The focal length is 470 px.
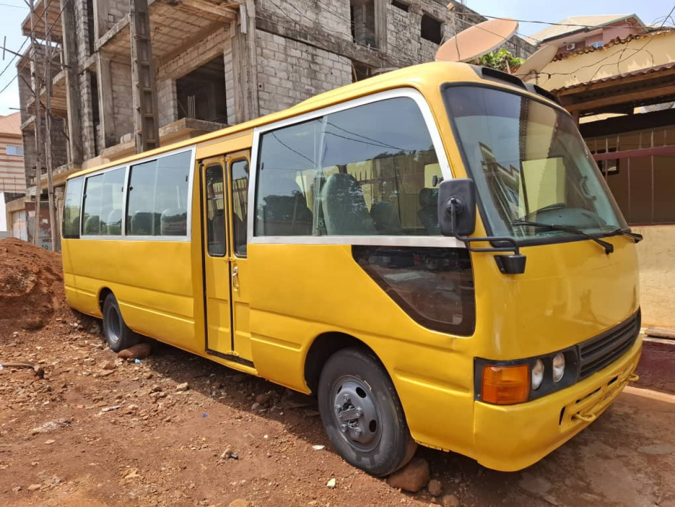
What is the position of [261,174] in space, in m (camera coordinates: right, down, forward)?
(-0.62, -0.64, 3.84)

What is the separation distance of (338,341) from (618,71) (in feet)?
27.3

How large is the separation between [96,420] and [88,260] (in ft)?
10.1

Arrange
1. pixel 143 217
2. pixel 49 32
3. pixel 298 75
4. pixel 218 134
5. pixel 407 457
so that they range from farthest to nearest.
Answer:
pixel 49 32 → pixel 298 75 → pixel 143 217 → pixel 218 134 → pixel 407 457

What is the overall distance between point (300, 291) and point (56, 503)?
2.01 metres

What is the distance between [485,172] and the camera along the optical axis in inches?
100

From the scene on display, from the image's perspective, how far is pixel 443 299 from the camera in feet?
8.40

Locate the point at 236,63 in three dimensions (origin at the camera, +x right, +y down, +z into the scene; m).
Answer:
(-2.90, -5.45, 13.57)

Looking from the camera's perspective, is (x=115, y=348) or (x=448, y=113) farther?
(x=115, y=348)

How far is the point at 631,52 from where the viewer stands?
849 cm

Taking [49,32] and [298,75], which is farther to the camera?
[49,32]

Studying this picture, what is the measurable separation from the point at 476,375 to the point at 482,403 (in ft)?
0.47

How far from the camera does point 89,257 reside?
6.60 meters

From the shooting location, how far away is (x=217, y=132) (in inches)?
172

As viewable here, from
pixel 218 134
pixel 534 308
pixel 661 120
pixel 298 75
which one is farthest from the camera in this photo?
pixel 298 75

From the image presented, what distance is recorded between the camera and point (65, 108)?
24.5 metres

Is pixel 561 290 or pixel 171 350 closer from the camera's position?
pixel 561 290

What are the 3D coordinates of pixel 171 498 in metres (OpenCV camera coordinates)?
(-1.06, 1.56, 3.01)

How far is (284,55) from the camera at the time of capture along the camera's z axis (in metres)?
14.4

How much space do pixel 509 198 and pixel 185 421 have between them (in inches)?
131

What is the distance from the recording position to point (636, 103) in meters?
8.34

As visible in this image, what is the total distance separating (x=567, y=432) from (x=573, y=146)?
1962 millimetres

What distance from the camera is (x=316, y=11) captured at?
15539mm
